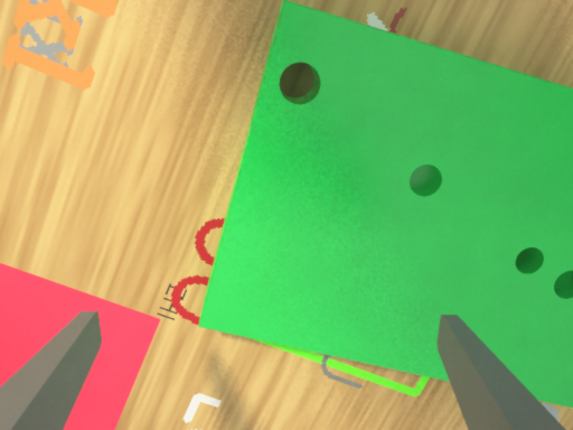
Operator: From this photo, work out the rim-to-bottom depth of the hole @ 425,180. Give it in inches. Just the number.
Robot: 0.3
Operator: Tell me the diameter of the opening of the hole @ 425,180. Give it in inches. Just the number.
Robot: 0.5
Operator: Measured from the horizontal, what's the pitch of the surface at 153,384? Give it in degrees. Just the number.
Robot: 0
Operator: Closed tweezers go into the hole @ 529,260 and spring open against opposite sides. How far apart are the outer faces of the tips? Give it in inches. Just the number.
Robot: 0.4
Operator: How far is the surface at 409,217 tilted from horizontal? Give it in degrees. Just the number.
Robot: 0
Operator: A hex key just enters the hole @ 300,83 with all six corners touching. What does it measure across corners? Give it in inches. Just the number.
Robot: 0.5
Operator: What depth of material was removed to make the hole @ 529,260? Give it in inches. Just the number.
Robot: 0.5
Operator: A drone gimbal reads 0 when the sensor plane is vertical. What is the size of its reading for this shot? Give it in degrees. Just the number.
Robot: 71
